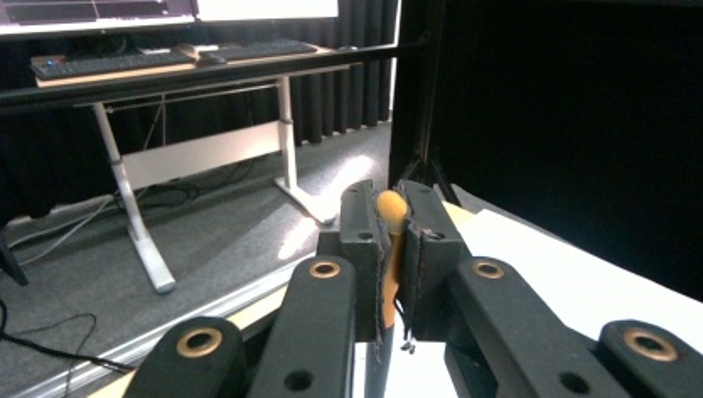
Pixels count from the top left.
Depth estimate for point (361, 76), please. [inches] 100.8 in.
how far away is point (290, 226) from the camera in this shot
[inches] 68.2 in.
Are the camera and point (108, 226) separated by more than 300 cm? No.
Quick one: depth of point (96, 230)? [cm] 169.1 cm.
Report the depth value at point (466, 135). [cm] 144.4 cm.
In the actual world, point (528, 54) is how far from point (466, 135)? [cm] 37.8 cm.
